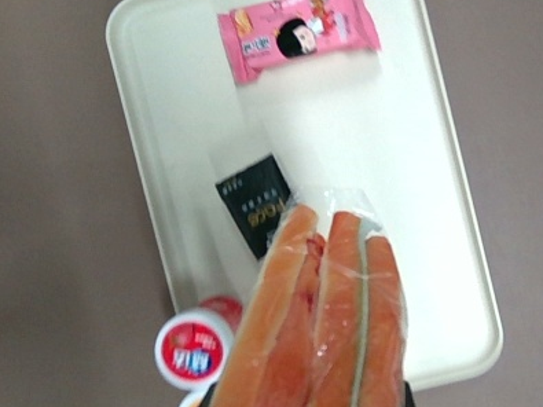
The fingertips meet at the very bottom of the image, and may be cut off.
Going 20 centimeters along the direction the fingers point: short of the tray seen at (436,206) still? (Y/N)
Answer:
Y
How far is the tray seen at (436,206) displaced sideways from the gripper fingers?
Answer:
8.4 centimeters to the right
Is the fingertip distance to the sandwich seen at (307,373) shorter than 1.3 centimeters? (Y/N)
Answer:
N
